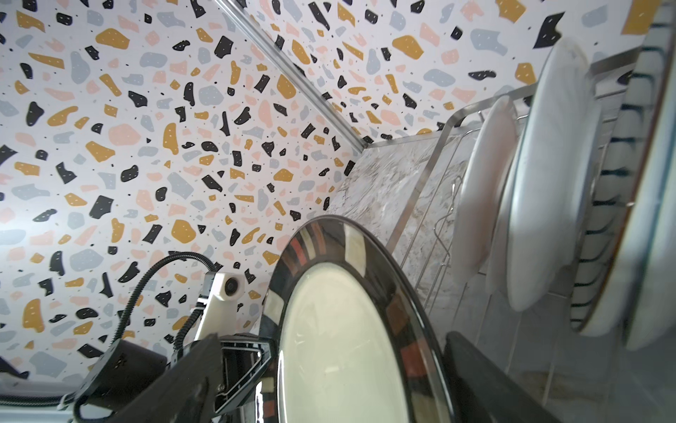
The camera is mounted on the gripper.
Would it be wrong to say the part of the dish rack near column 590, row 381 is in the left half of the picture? Yes.
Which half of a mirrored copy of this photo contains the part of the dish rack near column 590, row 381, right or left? Left.
